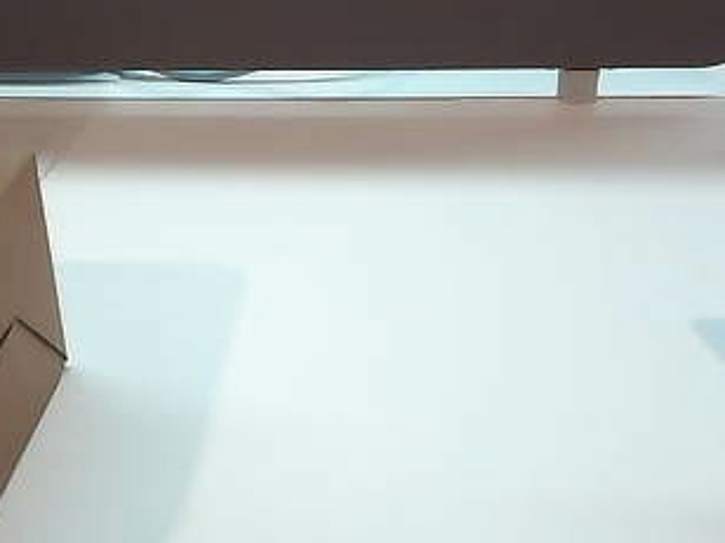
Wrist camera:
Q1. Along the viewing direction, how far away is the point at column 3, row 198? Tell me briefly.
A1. The point at column 3, row 198 sits about 341 mm away.

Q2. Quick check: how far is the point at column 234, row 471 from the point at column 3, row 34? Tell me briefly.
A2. Roughly 412 mm in a straight line.

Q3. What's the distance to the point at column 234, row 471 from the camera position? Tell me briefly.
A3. It's 358 mm away.

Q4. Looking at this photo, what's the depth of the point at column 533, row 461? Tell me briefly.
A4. I'd say 365 mm.

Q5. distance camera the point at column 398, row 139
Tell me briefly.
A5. Maybe 621 mm.

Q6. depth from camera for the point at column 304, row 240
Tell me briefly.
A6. It's about 508 mm away.

